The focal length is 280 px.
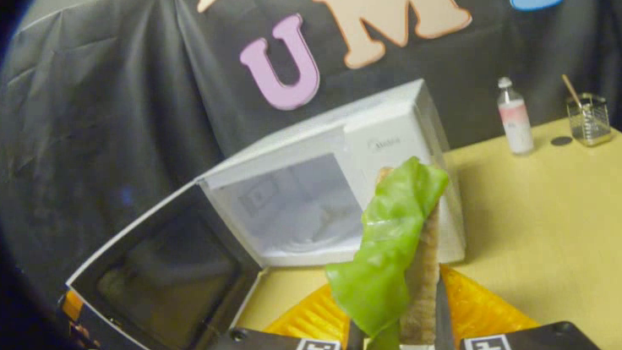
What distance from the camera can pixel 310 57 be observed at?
739mm

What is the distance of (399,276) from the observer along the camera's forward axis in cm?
9.8

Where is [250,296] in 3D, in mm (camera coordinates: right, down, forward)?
(-131, 255, 465)

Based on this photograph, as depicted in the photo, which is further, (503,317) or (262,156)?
(262,156)

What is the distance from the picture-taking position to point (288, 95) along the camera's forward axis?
0.843 m

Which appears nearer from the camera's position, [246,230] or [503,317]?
[503,317]

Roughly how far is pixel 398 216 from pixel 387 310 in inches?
1.92

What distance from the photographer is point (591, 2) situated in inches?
9.82

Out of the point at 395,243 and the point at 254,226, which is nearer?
the point at 395,243

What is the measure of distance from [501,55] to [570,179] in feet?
1.305

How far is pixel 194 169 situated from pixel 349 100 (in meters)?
0.683

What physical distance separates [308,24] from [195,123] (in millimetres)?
645

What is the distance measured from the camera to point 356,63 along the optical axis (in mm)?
684

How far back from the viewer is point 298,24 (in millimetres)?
706

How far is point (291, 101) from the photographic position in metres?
0.849

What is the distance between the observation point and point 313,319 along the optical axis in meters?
0.096

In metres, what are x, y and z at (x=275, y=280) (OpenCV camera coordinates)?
(-0.081, 0.224, 0.487)
